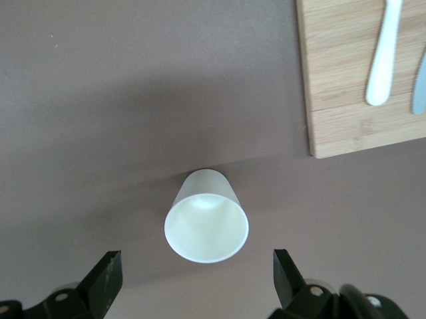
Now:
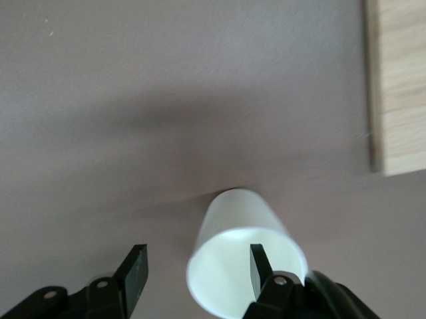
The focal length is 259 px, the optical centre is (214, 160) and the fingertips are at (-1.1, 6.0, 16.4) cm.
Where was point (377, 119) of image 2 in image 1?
[309, 115]
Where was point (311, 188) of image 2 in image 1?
[262, 168]
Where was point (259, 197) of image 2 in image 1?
[222, 176]
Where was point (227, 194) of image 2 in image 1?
[197, 173]
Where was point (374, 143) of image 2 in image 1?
[309, 133]
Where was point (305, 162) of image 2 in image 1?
[258, 148]
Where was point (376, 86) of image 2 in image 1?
[307, 89]
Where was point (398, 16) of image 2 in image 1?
[320, 40]
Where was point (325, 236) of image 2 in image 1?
[273, 206]
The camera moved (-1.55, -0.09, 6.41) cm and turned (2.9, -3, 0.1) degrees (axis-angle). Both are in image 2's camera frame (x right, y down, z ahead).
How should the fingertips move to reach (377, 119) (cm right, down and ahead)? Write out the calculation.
Same point in image 1: (309, 115)
Lens distortion: small
With the camera's turn undone = (309, 115) rotated by (-2.9, 3, -0.1) degrees = (324, 127)
Disparity in x = 324 − 377 = -53 px
Pixels from centre = 324 − 214 = 110 px
Depth = (focal length × move right − pixels from centre × move ahead) / disparity = (259 × (-1.55) − 110 × 6.41) / (-53) = (-401.45 − 705.1) / (-53) = -1106.55 / (-53) = 20.9 cm
Right of the camera = (x − centre x) × depth / focal length = (377 − 214) × 20.9 / 259 = 13.2 cm
Down from the camera = (y − centre y) × depth / focal length = (119 − 160) × 20.9 / 259 = -3.3 cm
Offset = (right, down, depth) − fingertips = (13.2, -3.3, 20.9) − (-1.1, 6.0, 16.4) = (14.3, -9.3, 4.5) cm
Between the fingers? no
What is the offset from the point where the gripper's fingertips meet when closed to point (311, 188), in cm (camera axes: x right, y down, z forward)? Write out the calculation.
Same point in image 1: (262, 168)
Lens distortion: small
With the camera's turn undone = (262, 168) rotated by (-2.9, 3, -0.1) degrees = (276, 181)
Disparity in x = 276 − 311 = -35 px
Pixels from centre = 276 − 214 = 62 px
Depth = (focal length × move right − pixels from centre × move ahead) / disparity = (259 × (-1.55) − 62 × 6.41) / (-35) = (-401.45 − 397.42) / (-35) = -798.87 / (-35) = 22.8 cm
Right of the camera = (x − centre x) × depth / focal length = (311 − 214) × 22.8 / 259 = 8.5 cm
Down from the camera = (y − centre y) × depth / focal length = (188 − 160) × 22.8 / 259 = 2.5 cm
Offset = (right, down, depth) − fingertips = (8.5, 2.5, 22.8) − (-1.1, 6.0, 16.4) = (9.6, -3.5, 6.4) cm
Between the fingers? no
